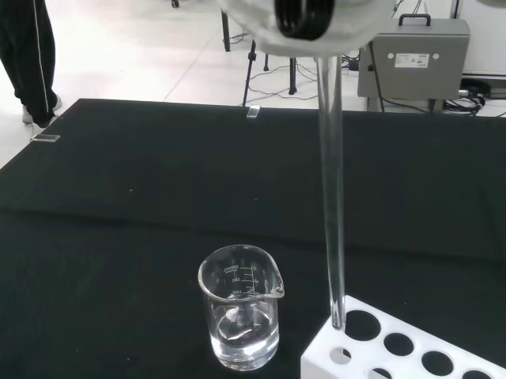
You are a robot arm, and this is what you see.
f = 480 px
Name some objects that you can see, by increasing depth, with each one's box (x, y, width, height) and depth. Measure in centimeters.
white test tube rack: [301, 296, 205, 83]; 35.4 cm
glass beaker: [198, 245, 86, 126]; 46.3 cm
black tripod: [242, 40, 55, 67]; 194.5 cm
gray metal box: [358, 18, 112, 82]; 215.6 cm

